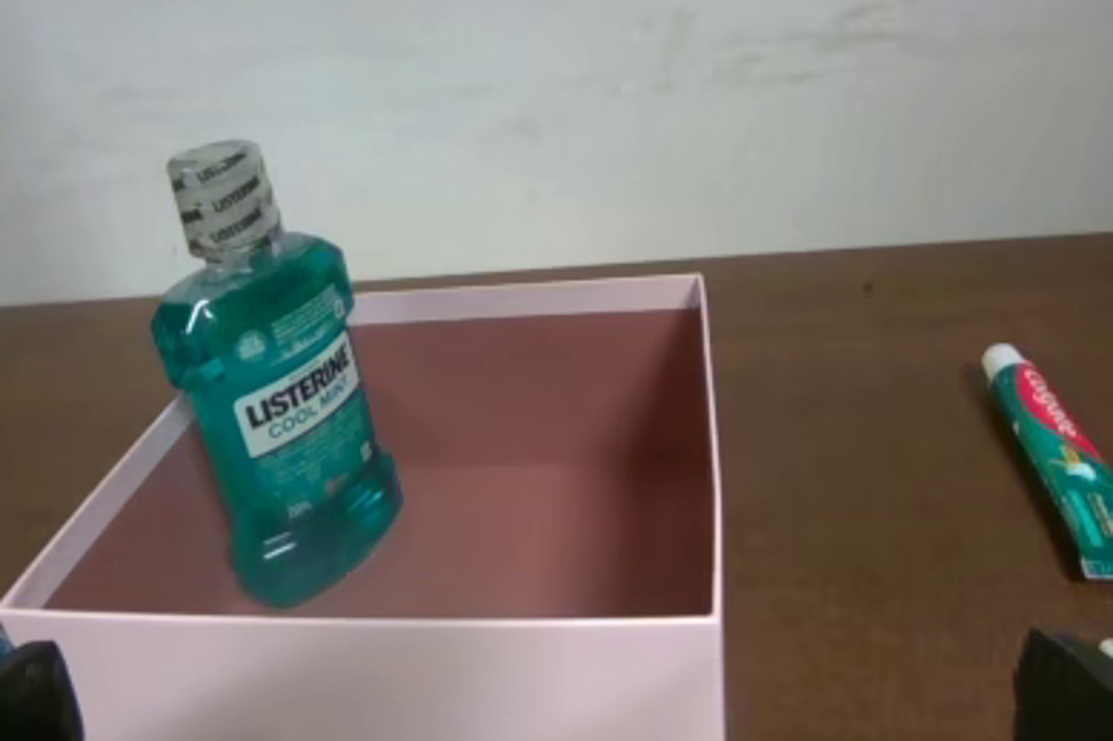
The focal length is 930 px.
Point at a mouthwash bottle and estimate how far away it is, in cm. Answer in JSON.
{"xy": [253, 339], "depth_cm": 31.8}
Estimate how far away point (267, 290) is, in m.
0.32
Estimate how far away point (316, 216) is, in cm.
64.5
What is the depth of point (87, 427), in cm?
52.4
